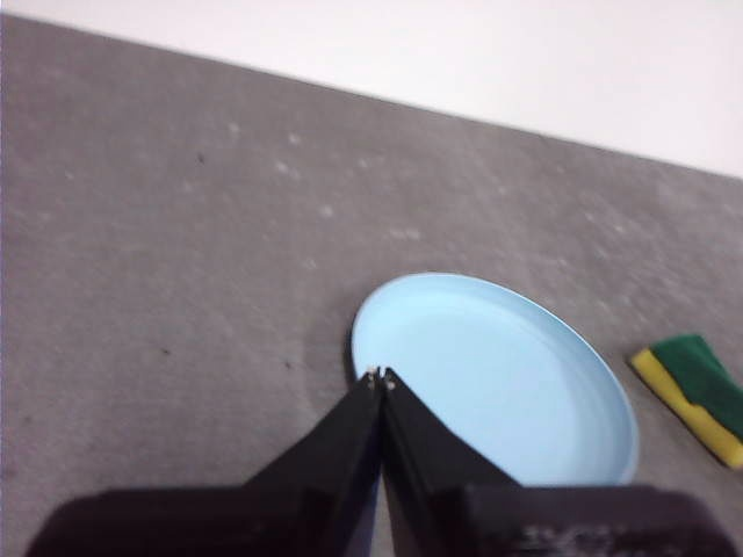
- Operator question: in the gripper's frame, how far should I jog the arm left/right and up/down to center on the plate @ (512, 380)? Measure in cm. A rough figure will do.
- Aligning the claw with the plate @ (512, 380) in the gripper frame takes 10 cm to the right and 13 cm down.
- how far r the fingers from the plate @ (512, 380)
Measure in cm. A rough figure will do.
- Measured at the fingertips, my distance to the plate is 28 cm.
